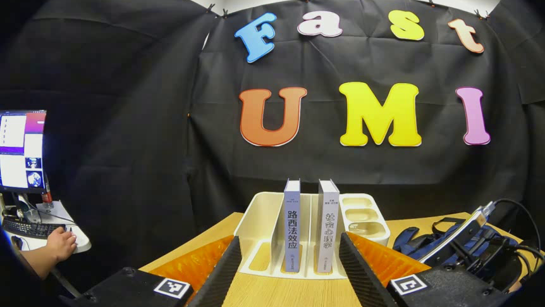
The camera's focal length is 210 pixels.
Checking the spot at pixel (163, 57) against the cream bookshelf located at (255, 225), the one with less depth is the cream bookshelf located at (255, 225).
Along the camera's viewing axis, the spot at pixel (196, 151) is 0.879 m out.
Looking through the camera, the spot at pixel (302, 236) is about 0.531 m away.
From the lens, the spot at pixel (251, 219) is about 0.478 m away.
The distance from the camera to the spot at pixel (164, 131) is 0.782 m.
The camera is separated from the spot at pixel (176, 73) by 0.799 m.
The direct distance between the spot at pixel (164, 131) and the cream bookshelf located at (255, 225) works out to 0.600 m.
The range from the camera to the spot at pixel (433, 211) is 0.593 m.
